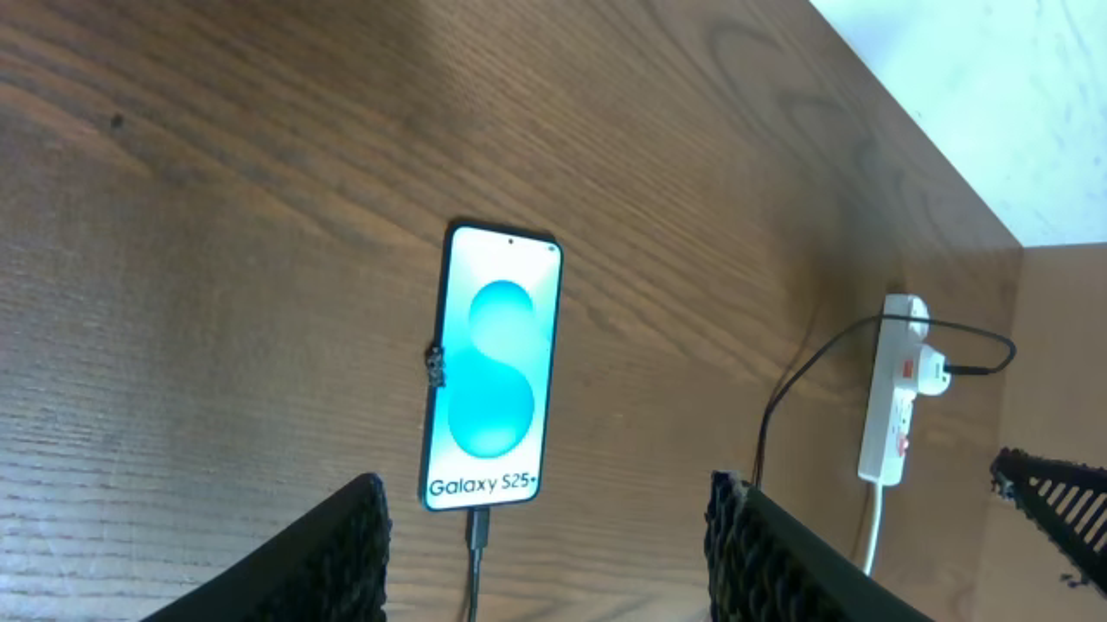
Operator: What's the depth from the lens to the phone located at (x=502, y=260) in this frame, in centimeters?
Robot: 31.9 centimetres
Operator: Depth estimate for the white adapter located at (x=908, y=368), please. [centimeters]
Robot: 57.0 centimetres
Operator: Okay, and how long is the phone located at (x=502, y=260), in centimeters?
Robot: 15.8 centimetres
